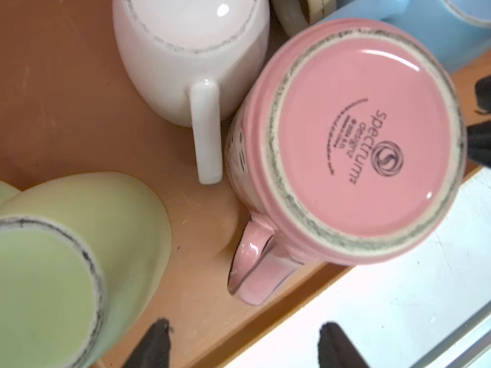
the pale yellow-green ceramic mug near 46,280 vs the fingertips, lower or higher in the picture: higher
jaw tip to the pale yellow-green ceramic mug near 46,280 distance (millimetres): 71
